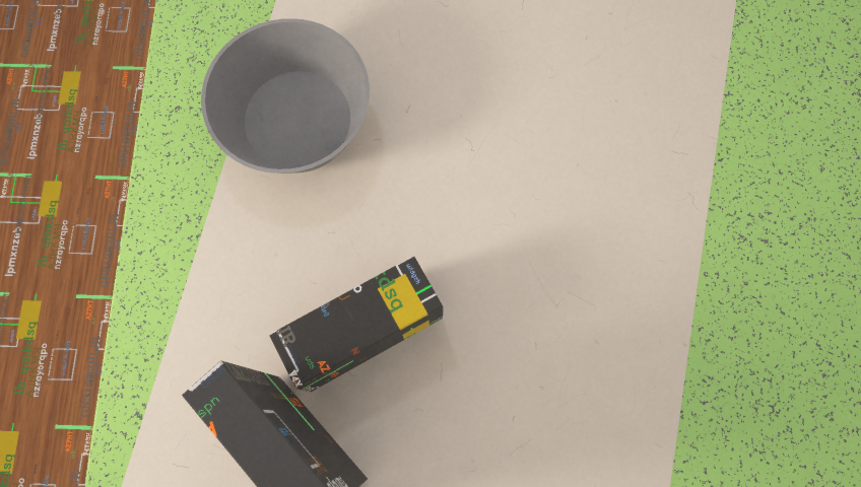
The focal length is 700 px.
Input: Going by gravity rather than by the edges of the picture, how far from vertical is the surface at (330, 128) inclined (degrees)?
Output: about 90 degrees
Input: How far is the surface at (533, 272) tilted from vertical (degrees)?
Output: about 90 degrees
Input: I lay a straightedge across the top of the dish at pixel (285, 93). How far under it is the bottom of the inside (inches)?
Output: about 1.5in
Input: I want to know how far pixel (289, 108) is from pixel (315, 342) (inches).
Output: about 6.8in
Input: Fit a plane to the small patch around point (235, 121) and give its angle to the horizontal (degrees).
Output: about 69 degrees
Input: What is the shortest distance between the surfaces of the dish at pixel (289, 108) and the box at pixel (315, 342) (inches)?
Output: about 3.1in
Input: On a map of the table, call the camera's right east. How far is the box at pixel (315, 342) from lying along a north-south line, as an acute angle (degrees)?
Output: about 64 degrees
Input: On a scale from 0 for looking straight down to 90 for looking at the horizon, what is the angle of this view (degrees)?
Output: about 14 degrees
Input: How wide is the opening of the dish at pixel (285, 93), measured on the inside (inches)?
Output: about 4.0in
